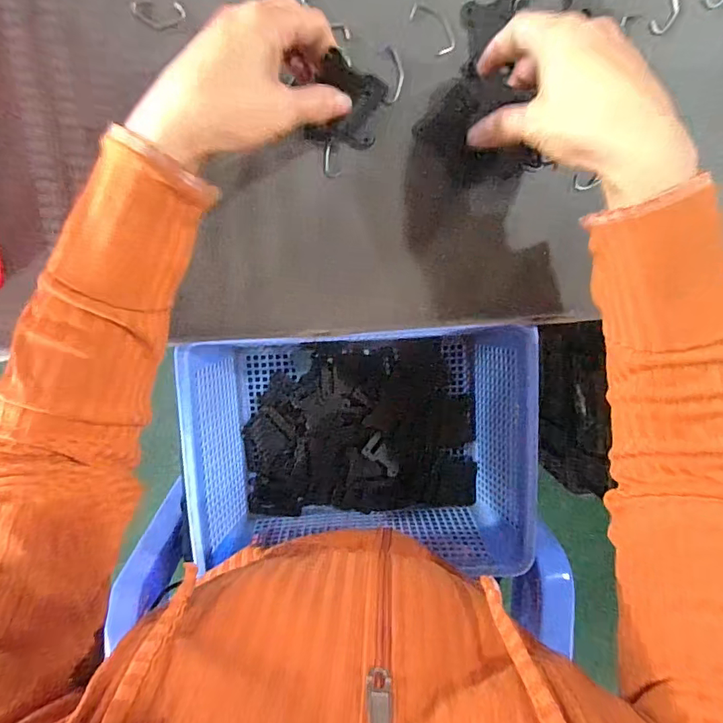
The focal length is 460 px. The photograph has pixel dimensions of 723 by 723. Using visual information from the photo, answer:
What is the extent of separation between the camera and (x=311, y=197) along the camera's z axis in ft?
1.088

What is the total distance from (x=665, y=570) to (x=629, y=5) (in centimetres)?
37.2

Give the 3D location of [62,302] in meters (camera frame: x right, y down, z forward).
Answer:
(-0.155, -0.031, 0.237)

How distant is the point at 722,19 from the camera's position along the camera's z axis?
0.330 m

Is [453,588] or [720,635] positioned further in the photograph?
[453,588]

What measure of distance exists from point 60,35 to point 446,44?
26.2cm

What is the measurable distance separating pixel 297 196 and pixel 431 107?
0.115 m

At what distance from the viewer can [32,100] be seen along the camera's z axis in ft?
1.017

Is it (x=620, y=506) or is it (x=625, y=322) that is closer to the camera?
(x=625, y=322)

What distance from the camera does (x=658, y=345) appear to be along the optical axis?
25.1cm

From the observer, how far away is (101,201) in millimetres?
224

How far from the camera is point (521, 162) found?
335mm

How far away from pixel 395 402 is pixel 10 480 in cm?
33.0

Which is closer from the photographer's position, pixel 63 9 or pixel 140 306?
pixel 140 306

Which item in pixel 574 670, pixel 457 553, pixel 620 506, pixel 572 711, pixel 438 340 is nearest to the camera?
pixel 572 711

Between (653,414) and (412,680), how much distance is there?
0.646 ft

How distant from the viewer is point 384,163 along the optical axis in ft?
1.083

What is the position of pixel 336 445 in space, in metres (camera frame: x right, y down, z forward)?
(-0.026, 0.088, 0.478)

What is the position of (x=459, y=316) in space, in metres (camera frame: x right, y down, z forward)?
(0.076, -0.035, 0.356)

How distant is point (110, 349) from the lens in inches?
9.76

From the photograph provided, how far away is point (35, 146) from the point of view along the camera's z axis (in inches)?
12.32

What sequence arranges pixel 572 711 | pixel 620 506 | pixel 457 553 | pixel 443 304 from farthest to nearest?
1. pixel 457 553
2. pixel 443 304
3. pixel 620 506
4. pixel 572 711

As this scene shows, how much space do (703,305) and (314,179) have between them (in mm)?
251
